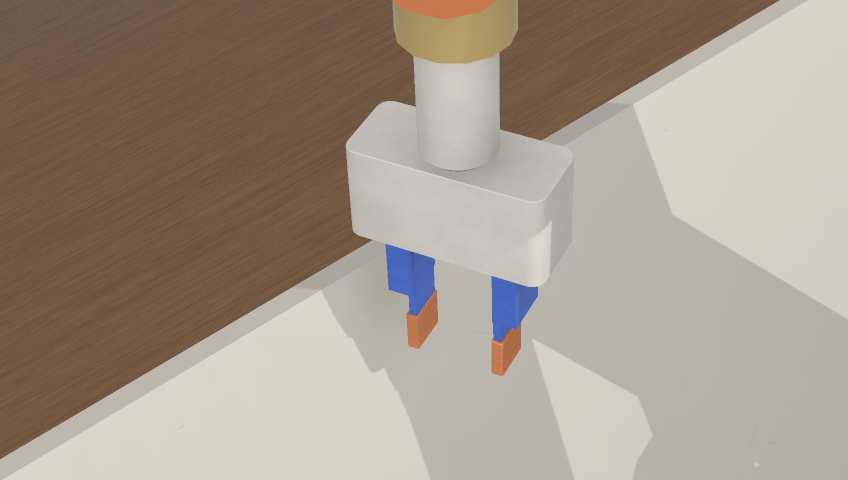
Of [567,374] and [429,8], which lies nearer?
[429,8]

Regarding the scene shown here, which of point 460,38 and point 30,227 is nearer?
point 460,38

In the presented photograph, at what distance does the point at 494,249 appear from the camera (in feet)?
2.967

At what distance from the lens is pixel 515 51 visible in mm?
3456

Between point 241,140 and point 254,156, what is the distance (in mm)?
101

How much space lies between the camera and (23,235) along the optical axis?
10.762 ft

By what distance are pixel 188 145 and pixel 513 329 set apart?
8.380 ft

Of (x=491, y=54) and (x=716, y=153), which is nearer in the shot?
(x=491, y=54)

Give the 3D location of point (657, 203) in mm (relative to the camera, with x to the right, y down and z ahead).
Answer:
(155, -24, 1136)

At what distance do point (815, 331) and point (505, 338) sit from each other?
0.383 metres

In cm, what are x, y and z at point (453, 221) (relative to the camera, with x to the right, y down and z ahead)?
(1.6, -1.0, 90.6)

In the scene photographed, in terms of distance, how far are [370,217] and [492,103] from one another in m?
0.106

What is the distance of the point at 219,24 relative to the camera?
408.1cm

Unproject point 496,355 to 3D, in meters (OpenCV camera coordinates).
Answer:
(0.041, 0.066, 0.974)

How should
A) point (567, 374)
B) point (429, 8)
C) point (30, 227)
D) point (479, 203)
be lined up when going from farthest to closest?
1. point (30, 227)
2. point (567, 374)
3. point (479, 203)
4. point (429, 8)

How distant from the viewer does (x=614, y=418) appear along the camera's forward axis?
3.806ft

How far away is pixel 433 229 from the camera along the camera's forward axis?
91.6 cm

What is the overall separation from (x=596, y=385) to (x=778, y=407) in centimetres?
19.0

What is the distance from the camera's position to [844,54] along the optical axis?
1.212 metres

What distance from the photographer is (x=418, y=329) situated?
99.2 cm

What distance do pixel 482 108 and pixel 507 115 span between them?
2.333 m

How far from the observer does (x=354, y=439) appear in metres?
1.030

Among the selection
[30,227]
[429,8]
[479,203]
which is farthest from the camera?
[30,227]
